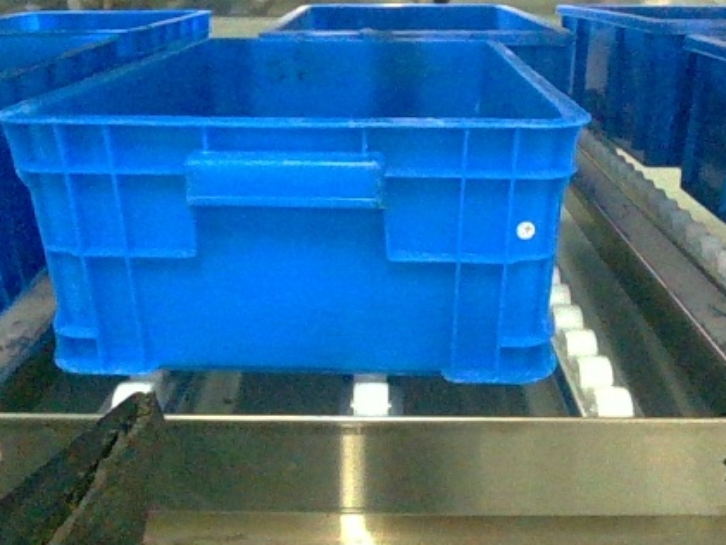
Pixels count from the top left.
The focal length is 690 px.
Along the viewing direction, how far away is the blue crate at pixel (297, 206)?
35.9 cm
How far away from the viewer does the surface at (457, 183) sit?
36.7 cm
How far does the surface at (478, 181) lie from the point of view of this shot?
36.7 cm
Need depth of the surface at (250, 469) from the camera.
37.5 cm
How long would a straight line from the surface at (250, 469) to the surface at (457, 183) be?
19.1 cm
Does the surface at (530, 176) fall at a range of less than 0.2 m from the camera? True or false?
false
